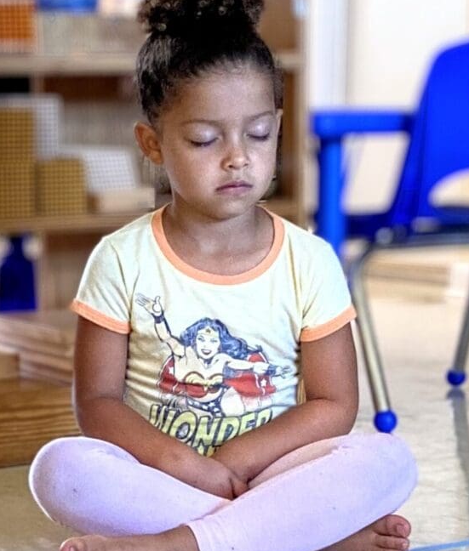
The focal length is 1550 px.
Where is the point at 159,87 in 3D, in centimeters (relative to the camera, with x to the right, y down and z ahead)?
(-9, -23, 186)

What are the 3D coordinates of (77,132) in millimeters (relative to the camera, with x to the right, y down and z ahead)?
(-408, -371, 4008)

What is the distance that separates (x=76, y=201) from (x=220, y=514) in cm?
186

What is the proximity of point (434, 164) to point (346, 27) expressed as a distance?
9.43ft

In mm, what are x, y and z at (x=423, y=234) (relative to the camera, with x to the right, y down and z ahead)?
(347, -76, 2851)

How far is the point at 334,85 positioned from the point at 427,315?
162cm

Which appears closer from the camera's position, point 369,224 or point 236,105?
point 236,105

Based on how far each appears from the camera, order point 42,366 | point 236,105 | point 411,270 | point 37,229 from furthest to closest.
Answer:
point 411,270 > point 37,229 > point 42,366 > point 236,105

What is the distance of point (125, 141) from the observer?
4.06m

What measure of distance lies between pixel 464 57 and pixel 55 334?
2.98 feet

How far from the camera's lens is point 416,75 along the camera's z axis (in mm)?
5362

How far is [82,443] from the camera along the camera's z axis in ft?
5.84

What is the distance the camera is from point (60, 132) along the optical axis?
398 centimetres

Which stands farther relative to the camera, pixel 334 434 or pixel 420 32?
pixel 420 32

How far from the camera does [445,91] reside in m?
2.85

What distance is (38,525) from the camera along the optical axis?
2.03m

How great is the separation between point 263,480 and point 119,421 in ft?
0.61

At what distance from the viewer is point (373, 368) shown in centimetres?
266

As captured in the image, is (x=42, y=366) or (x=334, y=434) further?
(x=42, y=366)

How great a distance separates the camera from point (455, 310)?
4421 millimetres

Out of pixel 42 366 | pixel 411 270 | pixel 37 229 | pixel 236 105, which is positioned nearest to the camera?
pixel 236 105

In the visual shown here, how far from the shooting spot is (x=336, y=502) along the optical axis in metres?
1.78

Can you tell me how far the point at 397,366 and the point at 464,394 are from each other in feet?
1.13
